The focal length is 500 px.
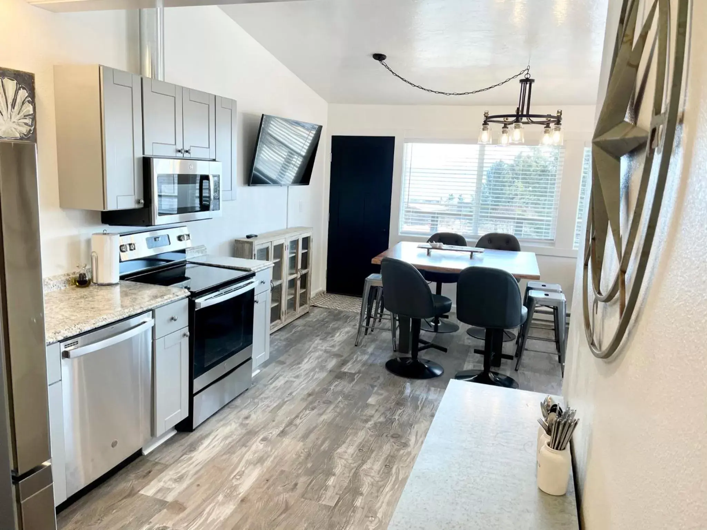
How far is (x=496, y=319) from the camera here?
3.60 meters

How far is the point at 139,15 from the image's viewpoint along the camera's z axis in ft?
10.2

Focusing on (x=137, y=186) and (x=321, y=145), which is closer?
(x=137, y=186)

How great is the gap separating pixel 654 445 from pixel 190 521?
2.20 m

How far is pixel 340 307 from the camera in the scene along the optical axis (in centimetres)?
604

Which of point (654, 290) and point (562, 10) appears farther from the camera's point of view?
point (562, 10)

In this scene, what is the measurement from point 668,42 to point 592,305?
0.71m

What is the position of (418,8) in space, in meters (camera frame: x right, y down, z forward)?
(0.46, -1.82, 3.56)

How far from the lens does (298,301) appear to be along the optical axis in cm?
550

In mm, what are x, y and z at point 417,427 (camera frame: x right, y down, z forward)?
(416, 1061, 3271)

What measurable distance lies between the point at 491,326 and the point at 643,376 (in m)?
2.90

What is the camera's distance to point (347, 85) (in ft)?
18.1

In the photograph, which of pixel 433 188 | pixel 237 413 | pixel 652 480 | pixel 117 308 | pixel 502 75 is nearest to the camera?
pixel 652 480

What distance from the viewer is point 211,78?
3.96 m

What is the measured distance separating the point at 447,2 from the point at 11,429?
343 cm

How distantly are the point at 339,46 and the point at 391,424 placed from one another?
3.23 meters

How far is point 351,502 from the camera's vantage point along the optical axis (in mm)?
2496

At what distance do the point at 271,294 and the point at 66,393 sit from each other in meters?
2.32

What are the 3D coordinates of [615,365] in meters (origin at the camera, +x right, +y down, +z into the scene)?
(0.52, 0.20, 1.00)

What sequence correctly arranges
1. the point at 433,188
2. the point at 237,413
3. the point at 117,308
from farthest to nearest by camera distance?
1. the point at 433,188
2. the point at 237,413
3. the point at 117,308

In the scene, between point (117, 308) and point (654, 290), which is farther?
point (117, 308)

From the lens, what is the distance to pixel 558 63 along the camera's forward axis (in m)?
4.29

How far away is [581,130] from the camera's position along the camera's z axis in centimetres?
544
